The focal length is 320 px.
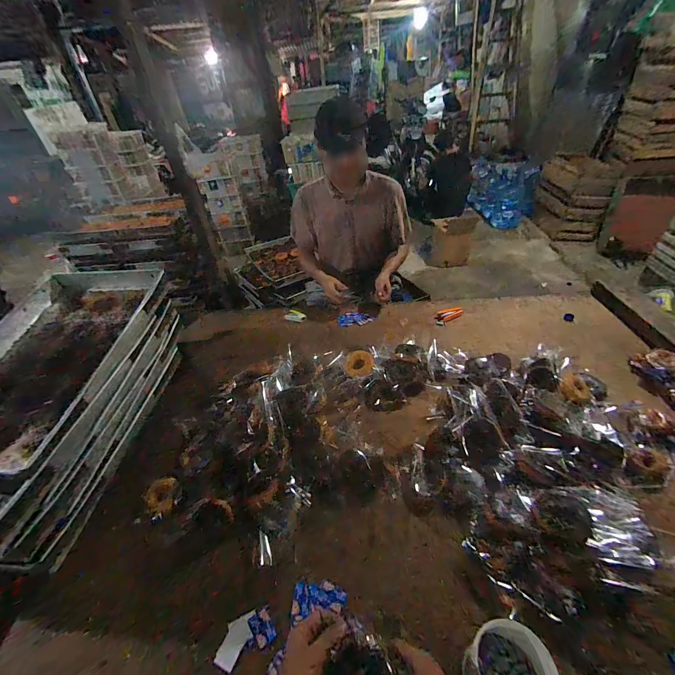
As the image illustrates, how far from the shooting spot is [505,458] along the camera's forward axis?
750 mm

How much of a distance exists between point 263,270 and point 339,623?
1787mm

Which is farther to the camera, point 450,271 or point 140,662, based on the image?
point 450,271

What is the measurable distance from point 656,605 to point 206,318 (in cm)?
156.5

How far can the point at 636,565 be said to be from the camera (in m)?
0.60

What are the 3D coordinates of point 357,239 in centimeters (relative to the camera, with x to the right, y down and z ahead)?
(8.1, -40.0, 131.7)

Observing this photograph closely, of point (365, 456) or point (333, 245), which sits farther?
point (333, 245)

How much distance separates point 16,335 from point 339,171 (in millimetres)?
1119

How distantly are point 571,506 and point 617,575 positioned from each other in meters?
0.12

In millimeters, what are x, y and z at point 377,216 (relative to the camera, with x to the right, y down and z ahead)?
(157, -472, 1265)

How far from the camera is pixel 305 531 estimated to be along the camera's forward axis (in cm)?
70.9

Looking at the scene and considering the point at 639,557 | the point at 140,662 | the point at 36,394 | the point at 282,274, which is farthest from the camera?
the point at 282,274

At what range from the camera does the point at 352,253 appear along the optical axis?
1.35 meters

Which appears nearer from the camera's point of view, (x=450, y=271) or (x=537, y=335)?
(x=537, y=335)

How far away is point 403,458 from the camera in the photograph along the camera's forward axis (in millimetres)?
773

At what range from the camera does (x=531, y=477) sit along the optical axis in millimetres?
724

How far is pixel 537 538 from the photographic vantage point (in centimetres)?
62.4

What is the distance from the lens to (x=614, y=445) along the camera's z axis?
2.503 feet

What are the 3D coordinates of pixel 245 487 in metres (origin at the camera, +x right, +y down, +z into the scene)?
(-0.209, 0.339, 0.730)

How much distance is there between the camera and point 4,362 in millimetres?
779

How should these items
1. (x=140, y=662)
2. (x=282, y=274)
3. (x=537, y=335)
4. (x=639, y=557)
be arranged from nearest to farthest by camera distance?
(x=140, y=662) < (x=639, y=557) < (x=537, y=335) < (x=282, y=274)

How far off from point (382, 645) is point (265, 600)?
0.906 feet

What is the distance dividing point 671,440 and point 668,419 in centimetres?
5.5
